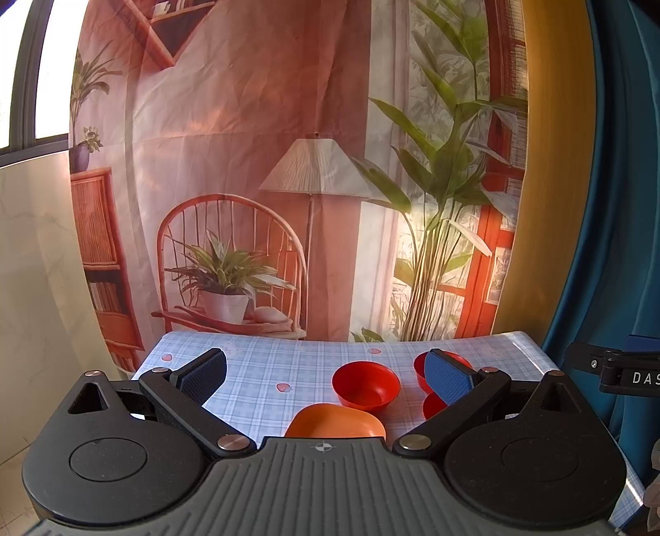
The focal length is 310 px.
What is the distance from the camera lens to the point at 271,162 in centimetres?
60.7

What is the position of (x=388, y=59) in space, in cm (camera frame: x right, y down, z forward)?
(12.8, -43.5, 50.0)

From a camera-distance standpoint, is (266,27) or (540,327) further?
(540,327)

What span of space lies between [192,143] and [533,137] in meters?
0.769

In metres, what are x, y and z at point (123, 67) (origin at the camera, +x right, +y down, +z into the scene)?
(-0.497, -0.514, 0.503)

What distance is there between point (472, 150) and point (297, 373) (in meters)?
0.574

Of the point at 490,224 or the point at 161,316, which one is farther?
the point at 161,316

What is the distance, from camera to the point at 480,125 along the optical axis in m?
0.530

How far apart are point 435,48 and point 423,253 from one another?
0.460m

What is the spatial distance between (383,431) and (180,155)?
0.676 meters

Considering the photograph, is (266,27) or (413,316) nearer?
(266,27)

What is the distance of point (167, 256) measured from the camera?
71.2 centimetres

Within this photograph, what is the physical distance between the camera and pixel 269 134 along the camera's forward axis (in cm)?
58.3

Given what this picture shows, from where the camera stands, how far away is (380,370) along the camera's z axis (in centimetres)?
52.1

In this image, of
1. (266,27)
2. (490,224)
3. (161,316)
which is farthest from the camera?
(161,316)

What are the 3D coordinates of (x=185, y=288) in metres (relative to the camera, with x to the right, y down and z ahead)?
(-0.361, 0.035, 0.747)

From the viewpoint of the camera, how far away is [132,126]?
57.1 centimetres

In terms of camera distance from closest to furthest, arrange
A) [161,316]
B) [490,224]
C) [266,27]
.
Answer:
[266,27]
[490,224]
[161,316]

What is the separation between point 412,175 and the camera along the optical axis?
0.599m

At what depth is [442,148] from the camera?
56.8cm

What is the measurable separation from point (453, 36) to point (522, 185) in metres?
0.363

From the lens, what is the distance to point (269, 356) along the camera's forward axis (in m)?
0.616

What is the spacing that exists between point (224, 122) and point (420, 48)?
1.448 ft
